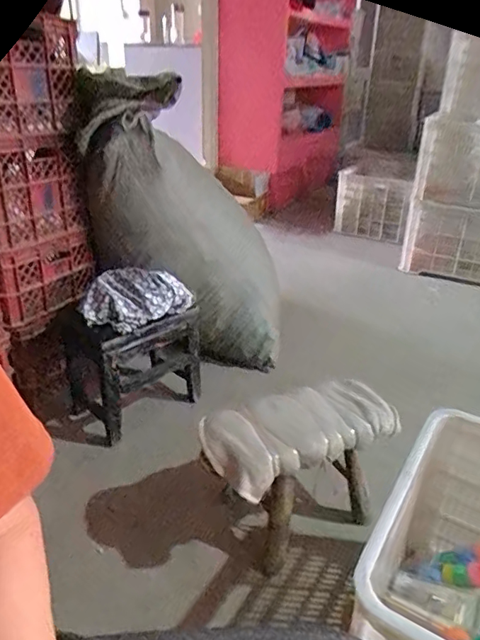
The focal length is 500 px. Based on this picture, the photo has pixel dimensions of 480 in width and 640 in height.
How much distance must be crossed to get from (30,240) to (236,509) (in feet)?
2.534

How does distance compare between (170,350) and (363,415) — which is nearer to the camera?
(363,415)

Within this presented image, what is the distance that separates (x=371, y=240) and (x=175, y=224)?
1.612 m

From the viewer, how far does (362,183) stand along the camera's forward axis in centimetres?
269.6

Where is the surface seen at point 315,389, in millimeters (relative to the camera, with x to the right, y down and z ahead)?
(156, 143, 1046)

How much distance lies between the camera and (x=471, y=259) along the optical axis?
2.175 meters

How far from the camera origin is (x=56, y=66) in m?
1.124

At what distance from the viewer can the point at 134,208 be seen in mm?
1257

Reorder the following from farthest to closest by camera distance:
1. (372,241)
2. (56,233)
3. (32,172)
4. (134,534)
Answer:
1. (372,241)
2. (56,233)
3. (32,172)
4. (134,534)

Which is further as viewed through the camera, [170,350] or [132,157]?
[170,350]

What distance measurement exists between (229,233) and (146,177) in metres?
0.353

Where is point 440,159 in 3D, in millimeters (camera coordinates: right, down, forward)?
(816, -654, 2058)

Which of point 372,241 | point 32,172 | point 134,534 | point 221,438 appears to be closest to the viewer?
point 221,438

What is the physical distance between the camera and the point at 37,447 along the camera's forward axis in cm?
34.0

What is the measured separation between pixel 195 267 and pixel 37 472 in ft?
3.658

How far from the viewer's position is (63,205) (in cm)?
124.4

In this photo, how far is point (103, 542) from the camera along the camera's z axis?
0.966 m

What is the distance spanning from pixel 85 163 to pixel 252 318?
0.632m

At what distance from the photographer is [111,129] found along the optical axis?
1.174 m

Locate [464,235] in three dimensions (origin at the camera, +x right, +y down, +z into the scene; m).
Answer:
(0.939, -0.354, 2.113)

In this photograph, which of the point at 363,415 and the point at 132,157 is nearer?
the point at 363,415

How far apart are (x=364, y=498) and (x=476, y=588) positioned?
0.866 ft

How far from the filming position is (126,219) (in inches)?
50.20
